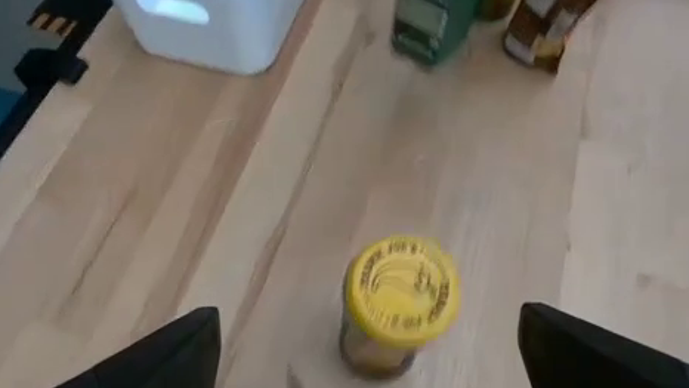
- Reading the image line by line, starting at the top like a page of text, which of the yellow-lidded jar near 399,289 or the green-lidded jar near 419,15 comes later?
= the yellow-lidded jar
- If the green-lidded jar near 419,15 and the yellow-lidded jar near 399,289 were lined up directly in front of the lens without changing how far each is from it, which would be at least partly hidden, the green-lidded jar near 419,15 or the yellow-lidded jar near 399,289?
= the green-lidded jar
